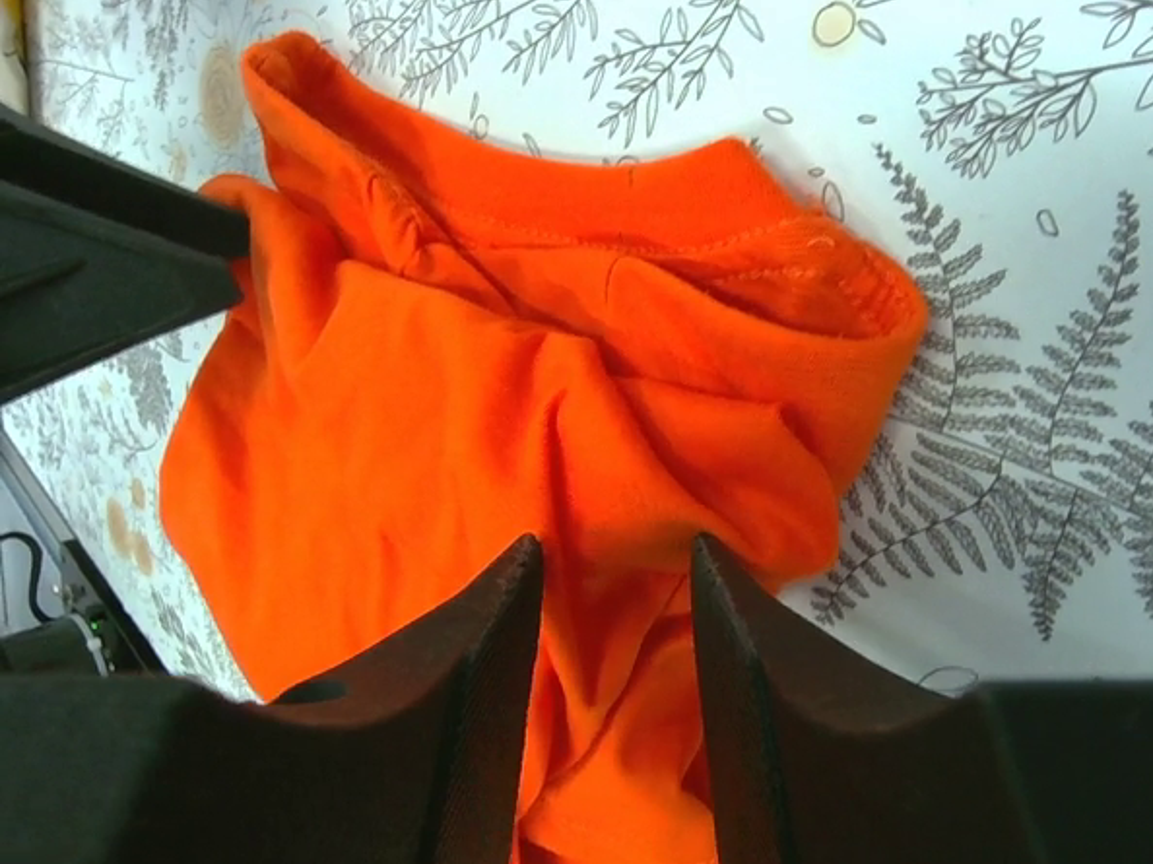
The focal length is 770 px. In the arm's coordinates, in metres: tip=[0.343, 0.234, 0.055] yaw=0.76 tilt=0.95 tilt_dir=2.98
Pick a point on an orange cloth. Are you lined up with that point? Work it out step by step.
Orange cloth: at (486, 344)
Where the gripper would land if lowered vertically: (635, 542)
Gap right in the picture ≈ -0.042 m
Gap up in the picture ≈ 0.039 m
Picture right, in the arm's axes = (cos(yaw), sin(yaw)) = (cos(0.76), sin(0.76)) = (0.725, 0.689)
Picture up, in the arm's axes = (-sin(yaw), cos(yaw)) = (-0.689, 0.725)
Move = gap right · picture right + gap up · picture up = -0.042 · (0.725, 0.689) + 0.039 · (-0.689, 0.725) = (-0.057, -0.001) m
New position = tip + move = (0.343, 0.234) + (-0.057, -0.001) = (0.286, 0.233) m
Length of the move = √((-0.057)² + (-0.001)²) = 0.057 m
Lined up (within 0.02 m)? 0.057 ≥ 0.02, so no
